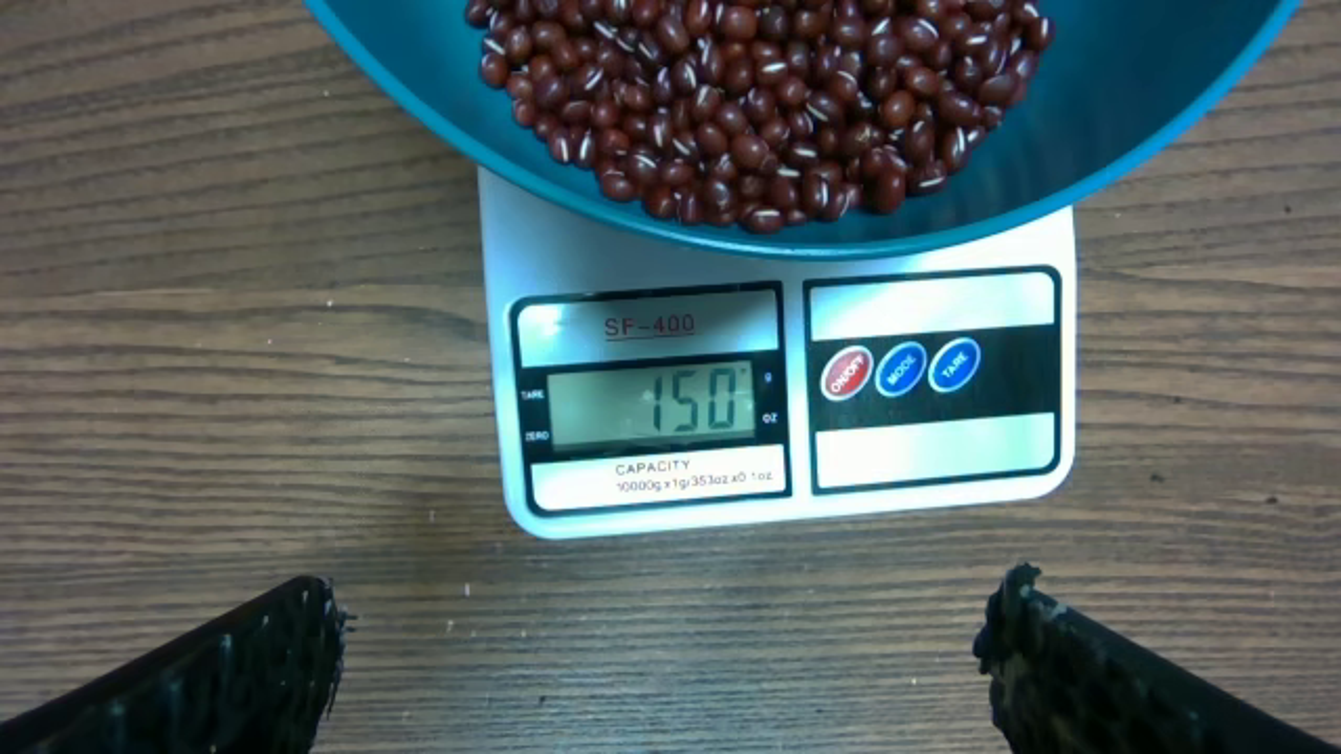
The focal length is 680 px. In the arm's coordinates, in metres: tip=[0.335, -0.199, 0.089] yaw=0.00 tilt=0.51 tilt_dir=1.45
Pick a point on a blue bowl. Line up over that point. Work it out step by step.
Blue bowl: at (1147, 59)
Spot straight below the gripper: (646, 525)
Gap right in the image ≈ 0.081 m
Gap up in the image ≈ 0.089 m
Image right, in the arm's axes = (cos(yaw), sin(yaw)) = (cos(0.00), sin(0.00)) = (1.000, 0.000)
Image up, in the arm's axes = (-sin(yaw), cos(yaw)) = (0.000, 1.000)
Move = gap right × image right + gap up × image up = 0.081 × (1.000, 0.000) + 0.089 × (0.000, 1.000) = (0.081, 0.089) m
New position = tip + move = (0.335, -0.199) + (0.081, 0.089) = (0.416, -0.110) m
Length of the move = √(0.081² + 0.089²) = 0.120 m
Lined up already (within 0.02 m)? 0.120 ≥ 0.02, so no
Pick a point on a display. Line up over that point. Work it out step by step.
Display: at (677, 405)
Spot straight below the gripper: (646, 525)
Gap right in the image ≈ 0.008 m
Gap up in the image ≈ 0.031 m
Image right, in the arm's axes = (cos(yaw), sin(yaw)) = (cos(0.00), sin(0.00)) = (1.000, 0.000)
Image up, in the arm's axes = (-sin(yaw), cos(yaw)) = (0.000, 1.000)
Move = gap right × image right + gap up × image up = 0.008 × (1.000, 0.000) + 0.031 × (0.000, 1.000) = (0.008, 0.031) m
New position = tip + move = (0.335, -0.199) + (0.008, 0.031) = (0.343, -0.168) m
Length of the move = √(0.008² + 0.031²) = 0.032 m
Lined up already (within 0.02 m)? 0.032 ≥ 0.02, so no
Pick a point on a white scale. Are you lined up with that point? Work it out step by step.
White scale: at (734, 388)
Spot straight below the gripper: (646, 525)
Gap right in the image ≈ 0.022 m
Gap up in the image ≈ 0.035 m
Image right, in the arm's axes = (cos(yaw), sin(yaw)) = (cos(0.00), sin(0.00)) = (1.000, 0.000)
Image up, in the arm's axes = (-sin(yaw), cos(yaw)) = (0.000, 1.000)
Move = gap right × image right + gap up × image up = 0.022 × (1.000, 0.000) + 0.035 × (0.000, 1.000) = (0.022, 0.035) m
New position = tip + move = (0.335, -0.199) + (0.022, 0.035) = (0.357, -0.164) m
Length of the move = √(0.022² + 0.035²) = 0.041 m
Lined up (within 0.02 m)? 0.041 ≥ 0.02, so no
